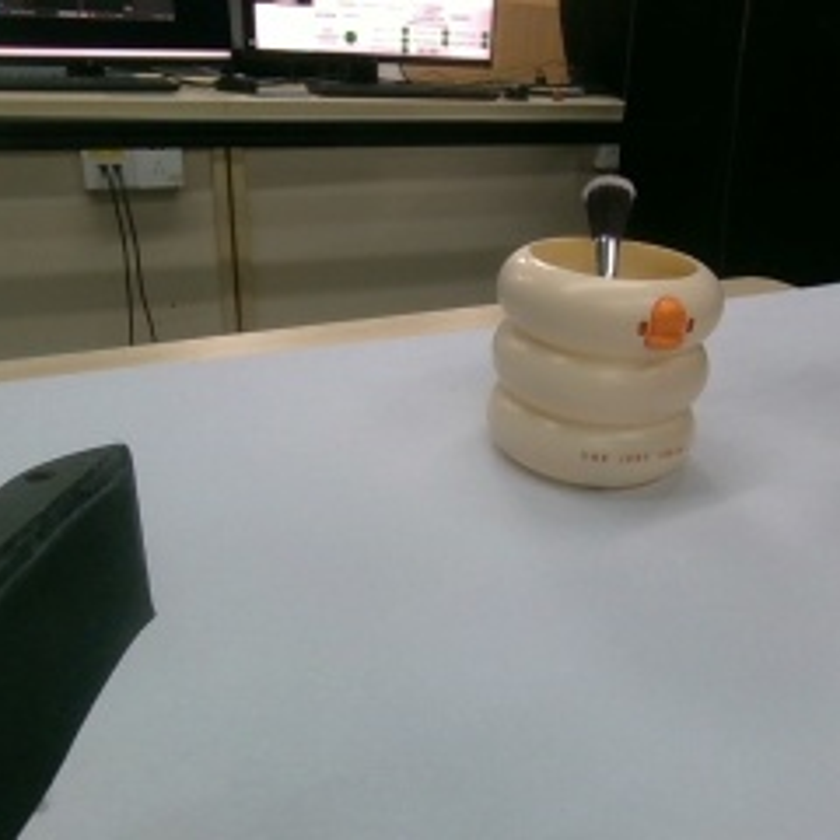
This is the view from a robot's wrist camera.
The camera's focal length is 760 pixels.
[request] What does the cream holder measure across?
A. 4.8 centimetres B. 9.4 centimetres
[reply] B
